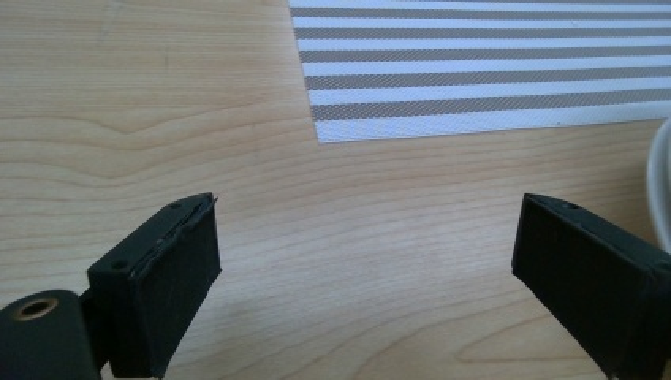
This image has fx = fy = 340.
Input: Estimate the real-world distance between the spot at pixel (423,95) and the spot at pixel (510,133). In millimetres, please.
Output: 52 mm
Input: How far from the camera would you say the spot at pixel (488,252) is? In millimetres, please.
Output: 149 mm
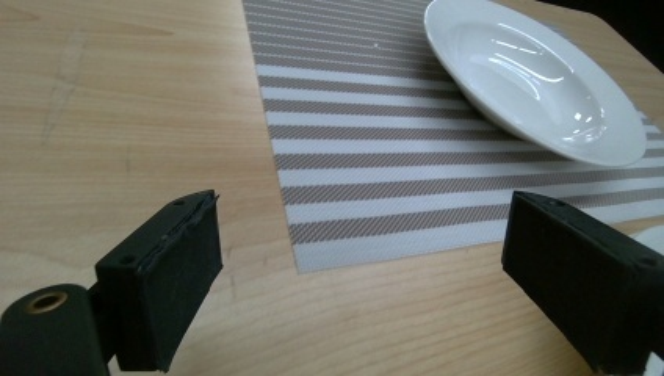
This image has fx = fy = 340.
Input: Estimate the real-world distance between the spot at pixel (61,75) and the spot at pixel (431,276). In millimetres, please.
Output: 224 mm
Input: How far from the camera would you say the spot at pixel (642,163) is? In millimetres, please.
Output: 332 mm
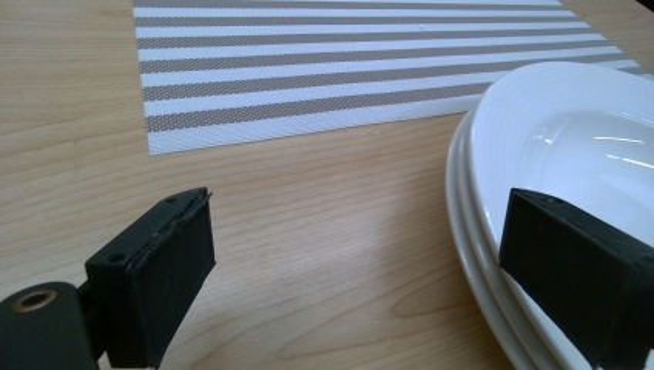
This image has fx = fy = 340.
Input: Estimate the real-world distance between the spot at pixel (585,304) and the spot at pixel (503,87). In millimetres, please.
Output: 122 mm
Input: How far from the camera would you say the spot at pixel (503,87) is? In millimetres, please.
Output: 161 mm
